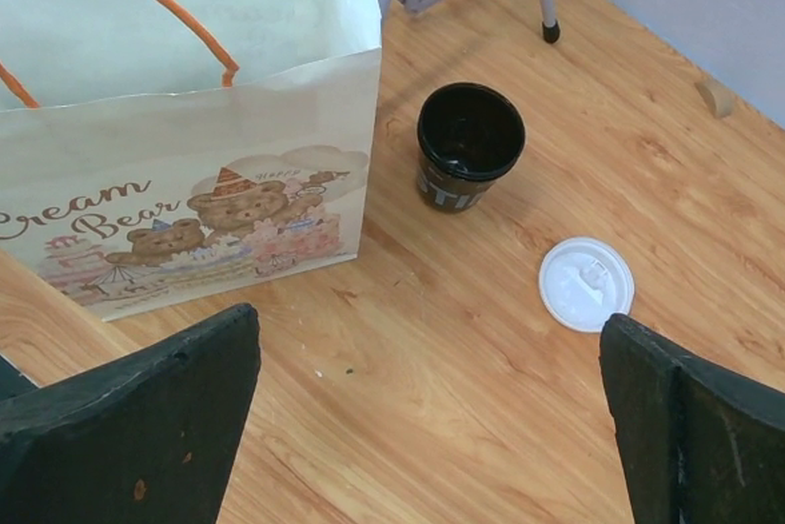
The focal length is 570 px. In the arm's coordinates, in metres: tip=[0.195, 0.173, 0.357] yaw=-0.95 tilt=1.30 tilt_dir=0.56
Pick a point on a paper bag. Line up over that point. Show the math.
Paper bag: pixel (167, 187)
Where the gripper would land: (351, 439)
Offset right in the picture ≈ -0.119 m
Offset up in the picture ≈ 0.112 m
Picture right, in the arm's axes = (cos(yaw), sin(yaw)) = (cos(-0.95), sin(-0.95)) = (0.582, -0.813)
Picture up, in the arm's axes = (-sin(yaw), cos(yaw)) = (0.813, 0.582)
Move = offset right × picture right + offset up × picture up = -0.119 × (0.582, -0.813) + 0.112 × (0.813, 0.582) = (0.022, 0.162) m
Goal = tip + move = (0.195, 0.173) + (0.022, 0.162) = (0.217, 0.335) m
Distance to move = √(0.022² + 0.162²) = 0.163 m
Lined up already (within 0.02 m)? 0.163 ≥ 0.02, so no
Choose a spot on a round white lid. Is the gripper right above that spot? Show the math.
Round white lid: pixel (584, 272)
Where the gripper would land: (351, 439)
Offset right in the picture ≈ 0.210 m
Offset up in the picture ≈ 0.157 m
Picture right, in the arm's axes = (cos(yaw), sin(yaw)) = (cos(-0.95), sin(-0.95)) = (0.582, -0.813)
Picture up, in the arm's axes = (-sin(yaw), cos(yaw)) = (0.813, 0.582)
Move = offset right × picture right + offset up × picture up = 0.210 × (0.582, -0.813) + 0.157 × (0.813, 0.582) = (0.250, -0.079) m
Goal = tip + move = (0.195, 0.173) + (0.250, -0.079) = (0.445, 0.094) m
Distance to move = √(0.250² + (-0.079)²) = 0.262 m
Lined up (within 0.02 m)? 0.262 ≥ 0.02, so no
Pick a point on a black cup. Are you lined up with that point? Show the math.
Black cup: pixel (470, 123)
Where the gripper would land: (351, 439)
Offset right in the picture ≈ 0.083 m
Offset up in the picture ≈ 0.266 m
Picture right, in the arm's axes = (cos(yaw), sin(yaw)) = (cos(-0.95), sin(-0.95)) = (0.582, -0.813)
Picture up, in the arm's axes = (-sin(yaw), cos(yaw)) = (0.813, 0.582)
Move = offset right × picture right + offset up × picture up = 0.083 × (0.582, -0.813) + 0.266 × (0.813, 0.582) = (0.265, 0.087) m
Goal = tip + move = (0.195, 0.173) + (0.265, 0.087) = (0.460, 0.260) m
Distance to move = √(0.265² + 0.087²) = 0.279 m
Lined up (within 0.02 m)? 0.279 ≥ 0.02, so no
